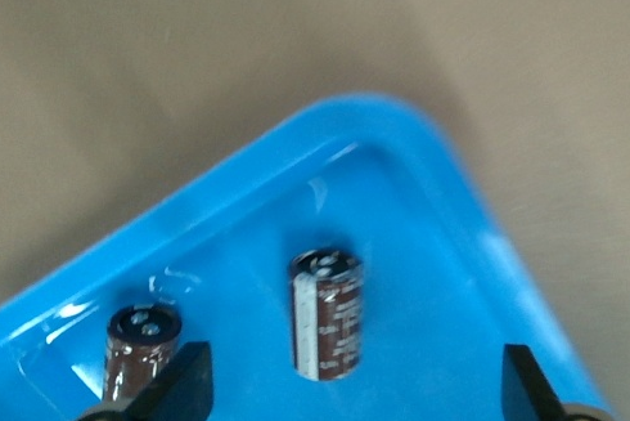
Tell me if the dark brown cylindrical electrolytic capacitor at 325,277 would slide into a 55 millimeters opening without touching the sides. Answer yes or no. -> Yes.
